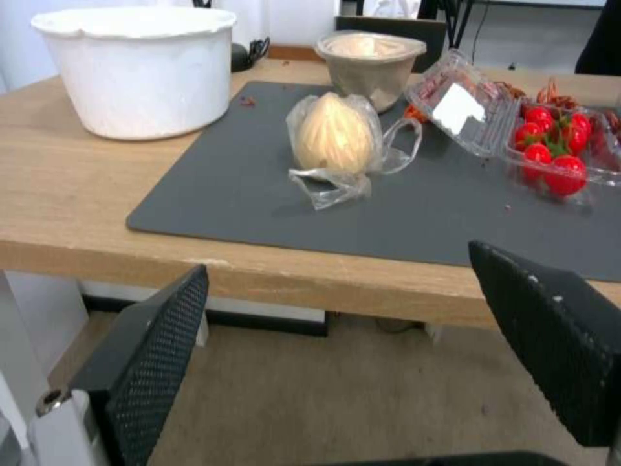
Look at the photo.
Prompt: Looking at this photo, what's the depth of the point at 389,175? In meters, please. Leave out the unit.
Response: 0.320

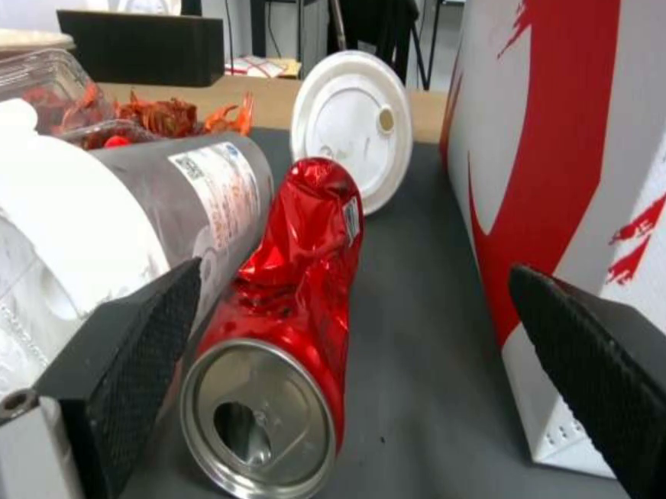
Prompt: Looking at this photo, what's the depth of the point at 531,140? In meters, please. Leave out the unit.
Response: 0.159

